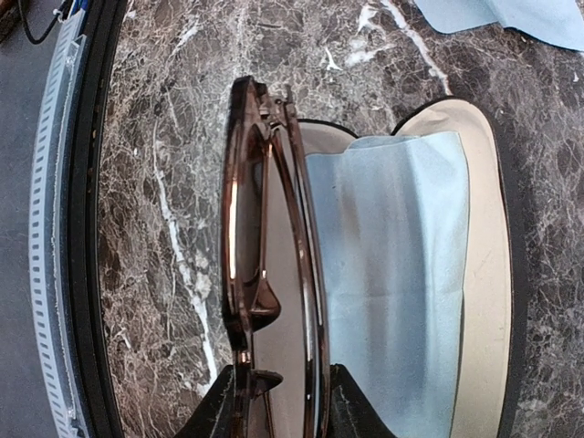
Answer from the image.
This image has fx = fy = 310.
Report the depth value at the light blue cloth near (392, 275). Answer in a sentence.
The light blue cloth near (392, 275) appears at a camera distance of 120 mm.
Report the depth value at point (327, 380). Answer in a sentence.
Point (327, 380) appears at a camera distance of 80 mm.
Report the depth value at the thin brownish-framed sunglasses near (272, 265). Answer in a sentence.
The thin brownish-framed sunglasses near (272, 265) appears at a camera distance of 85 mm.
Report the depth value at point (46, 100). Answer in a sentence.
Point (46, 100) appears at a camera distance of 254 mm.
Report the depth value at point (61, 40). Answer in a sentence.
Point (61, 40) appears at a camera distance of 261 mm.
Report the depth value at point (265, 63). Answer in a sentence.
Point (265, 63) appears at a camera distance of 165 mm.
